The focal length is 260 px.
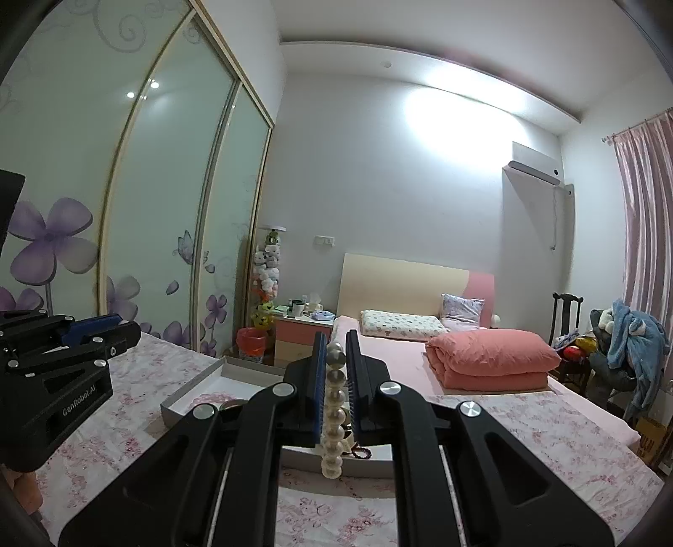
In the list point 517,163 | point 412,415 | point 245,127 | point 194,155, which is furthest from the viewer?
point 517,163

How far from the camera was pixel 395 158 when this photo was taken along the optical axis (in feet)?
7.391

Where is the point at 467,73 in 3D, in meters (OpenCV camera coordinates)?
(1.330, -2.034, 1.793)

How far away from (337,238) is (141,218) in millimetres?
1645

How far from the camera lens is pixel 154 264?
3.639 ft

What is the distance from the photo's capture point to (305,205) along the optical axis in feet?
7.604

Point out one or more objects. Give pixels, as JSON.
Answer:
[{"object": "pink bracelet", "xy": [215, 396]}, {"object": "white pearl strand", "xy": [333, 417]}]

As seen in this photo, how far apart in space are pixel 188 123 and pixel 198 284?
101.3 centimetres

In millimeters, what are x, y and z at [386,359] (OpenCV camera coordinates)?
(289, 489, 1413)

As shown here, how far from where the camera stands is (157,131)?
0.895m

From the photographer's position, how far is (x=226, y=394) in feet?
1.158

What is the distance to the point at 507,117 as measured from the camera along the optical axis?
2.153 metres

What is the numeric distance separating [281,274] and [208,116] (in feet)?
4.900

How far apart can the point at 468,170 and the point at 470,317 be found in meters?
1.436

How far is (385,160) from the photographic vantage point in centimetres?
226.0

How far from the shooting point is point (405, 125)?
87.96 inches

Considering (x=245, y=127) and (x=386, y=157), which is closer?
(x=245, y=127)

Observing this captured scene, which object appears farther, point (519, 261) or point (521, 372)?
point (519, 261)
